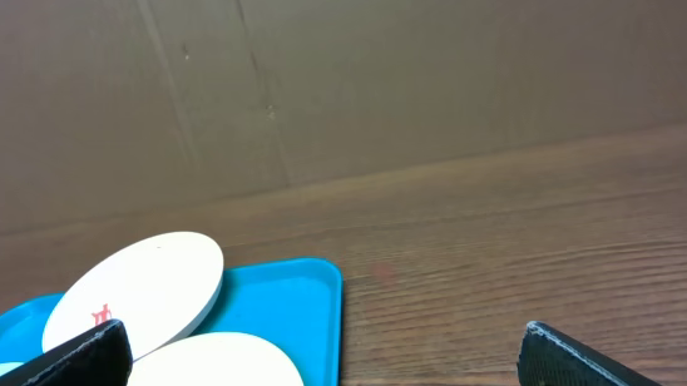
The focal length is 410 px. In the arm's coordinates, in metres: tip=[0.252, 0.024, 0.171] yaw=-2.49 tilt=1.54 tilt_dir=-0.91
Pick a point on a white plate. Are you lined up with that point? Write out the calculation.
White plate: at (152, 285)
Spot straight below the gripper: below the image
Offset right in the image ~ -0.244 m
Offset up in the image ~ 0.302 m
Image right, in the arm's axes = (cos(yaw), sin(yaw)) = (cos(-2.49), sin(-2.49)) = (-0.795, -0.606)
Image up, in the arm's axes = (-sin(yaw), cos(yaw)) = (0.606, -0.795)
Move = offset right * image right + offset up * image up = -0.244 * (-0.795, -0.606) + 0.302 * (0.606, -0.795) = (0.377, -0.092) m
Goal = tip + move = (0.252, 0.024) + (0.377, -0.092) = (0.629, -0.068) m
Length of the move = sqrt(0.377**2 + (-0.092)**2) = 0.388 m
Lined up (within 0.02 m)? 0.388 >= 0.02, so no
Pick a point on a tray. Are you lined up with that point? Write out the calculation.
Tray: at (290, 308)
Spot straight below the gripper: below the image
Offset right in the image ~ -0.075 m
Offset up in the image ~ 0.228 m
Image right, in the arm's axes = (cos(yaw), sin(yaw)) = (cos(-2.49), sin(-2.49)) = (-0.795, -0.606)
Image up, in the arm's axes = (-sin(yaw), cos(yaw)) = (0.606, -0.795)
Move = offset right * image right + offset up * image up = -0.075 * (-0.795, -0.606) + 0.228 * (0.606, -0.795) = (0.198, -0.136) m
Goal = tip + move = (0.252, 0.024) + (0.198, -0.136) = (0.450, -0.112) m
Length of the move = sqrt(0.198**2 + (-0.136)**2) = 0.240 m
Lined up (within 0.02 m)? 0.240 >= 0.02, so no
